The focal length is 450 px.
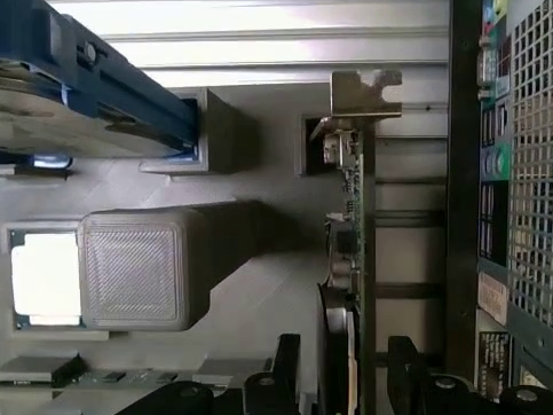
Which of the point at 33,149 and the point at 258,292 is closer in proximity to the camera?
the point at 33,149

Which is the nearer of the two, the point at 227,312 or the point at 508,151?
the point at 508,151

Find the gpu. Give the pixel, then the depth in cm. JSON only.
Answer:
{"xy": [349, 255], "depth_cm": 17.9}

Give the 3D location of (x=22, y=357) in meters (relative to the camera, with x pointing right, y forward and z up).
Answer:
(-0.148, 0.268, -0.087)

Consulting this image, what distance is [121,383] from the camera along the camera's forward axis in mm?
250

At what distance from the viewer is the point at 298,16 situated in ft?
0.85

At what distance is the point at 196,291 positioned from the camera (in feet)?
0.38

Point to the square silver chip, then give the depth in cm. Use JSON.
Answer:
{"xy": [46, 278], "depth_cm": 25.5}

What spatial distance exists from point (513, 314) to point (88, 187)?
0.23 m

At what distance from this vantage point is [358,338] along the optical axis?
17.4 centimetres

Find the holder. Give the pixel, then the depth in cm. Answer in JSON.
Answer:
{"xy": [266, 278], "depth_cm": 25.7}

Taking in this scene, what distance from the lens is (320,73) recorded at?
257 mm

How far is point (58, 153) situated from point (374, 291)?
186 millimetres

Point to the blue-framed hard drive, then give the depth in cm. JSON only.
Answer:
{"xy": [48, 71], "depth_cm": 11.1}

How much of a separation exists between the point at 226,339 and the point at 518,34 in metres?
0.21

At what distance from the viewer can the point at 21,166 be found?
238 mm

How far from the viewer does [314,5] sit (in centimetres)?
25.7

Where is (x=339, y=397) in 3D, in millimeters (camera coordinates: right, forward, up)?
(25, 175, -76)

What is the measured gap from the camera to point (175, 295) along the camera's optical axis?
0.366 feet

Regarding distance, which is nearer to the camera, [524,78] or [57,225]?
[524,78]

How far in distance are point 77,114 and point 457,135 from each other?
7.06 inches

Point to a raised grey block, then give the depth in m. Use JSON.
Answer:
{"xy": [133, 268], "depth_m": 0.112}
